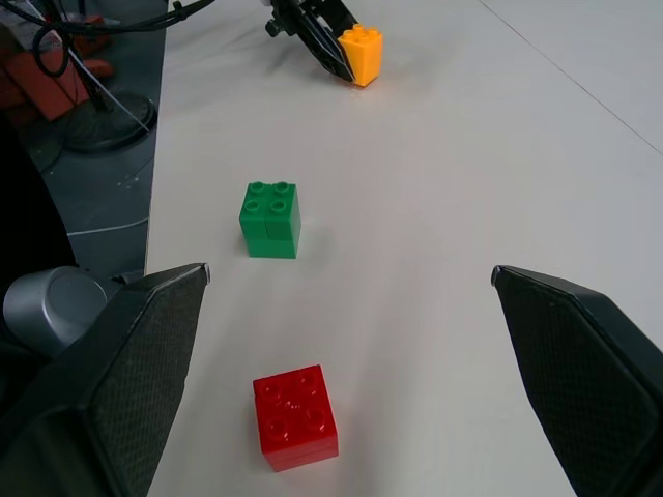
How far from the camera would you say the spot at pixel (x=593, y=338) is? Round it.
The distance from the camera to the spot at pixel (x=593, y=338) is 7 centimetres.

Are the camera and the spot at pixel (x=130, y=314) more than 15 centimetres apart?
no

Which is farther from the spot the photo was taken from, the spot at pixel (x=400, y=395) or the spot at pixel (x=658, y=134)?
For the spot at pixel (x=400, y=395) versus the spot at pixel (x=658, y=134), the deeper object is the spot at pixel (x=658, y=134).

Which has the larger depth value, the spot at pixel (x=542, y=294) or the spot at pixel (x=644, y=130)?
In terms of distance to the camera, between the spot at pixel (x=542, y=294) and the spot at pixel (x=644, y=130) the larger belongs to the spot at pixel (x=644, y=130).

Distance of the spot at pixel (x=227, y=433) from the lens? Round it.
The photo places the spot at pixel (x=227, y=433) at a depth of 19 centimetres.

